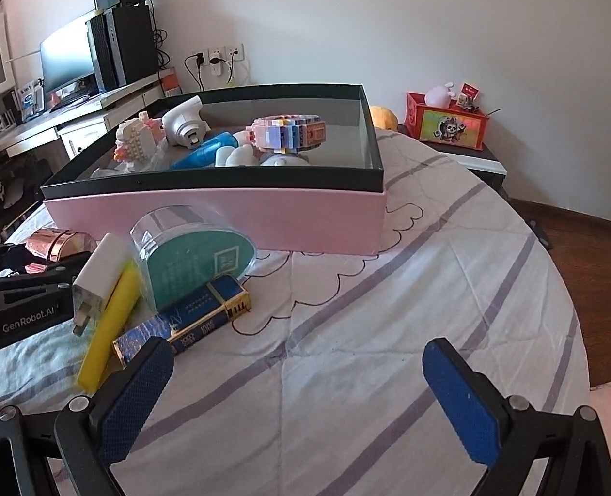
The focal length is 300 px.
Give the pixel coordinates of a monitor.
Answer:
(66, 55)

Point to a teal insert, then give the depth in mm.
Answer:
(189, 258), 145 mm

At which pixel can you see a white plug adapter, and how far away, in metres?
[101,278], 0.141 metres

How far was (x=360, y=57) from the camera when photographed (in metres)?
1.094

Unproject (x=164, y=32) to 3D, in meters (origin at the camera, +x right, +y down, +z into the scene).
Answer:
(-0.664, -1.047, 1.041)

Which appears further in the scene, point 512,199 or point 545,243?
point 512,199

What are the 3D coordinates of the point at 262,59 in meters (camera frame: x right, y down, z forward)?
(-0.183, -0.848, 1.140)

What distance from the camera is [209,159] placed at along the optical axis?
216 millimetres

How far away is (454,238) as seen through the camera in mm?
194

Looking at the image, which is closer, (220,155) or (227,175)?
(227,175)

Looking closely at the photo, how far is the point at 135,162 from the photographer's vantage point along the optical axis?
216 mm

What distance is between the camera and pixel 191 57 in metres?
1.130

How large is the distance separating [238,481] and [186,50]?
5.084 feet

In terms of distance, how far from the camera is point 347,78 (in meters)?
1.168

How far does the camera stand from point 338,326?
14.9 centimetres

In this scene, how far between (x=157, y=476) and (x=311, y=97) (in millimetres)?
384

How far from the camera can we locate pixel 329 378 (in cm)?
12.8

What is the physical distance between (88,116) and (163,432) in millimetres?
1206

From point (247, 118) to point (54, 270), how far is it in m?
0.302

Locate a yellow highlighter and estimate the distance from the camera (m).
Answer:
[110, 325], 0.136 m

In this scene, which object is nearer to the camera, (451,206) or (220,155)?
(220,155)
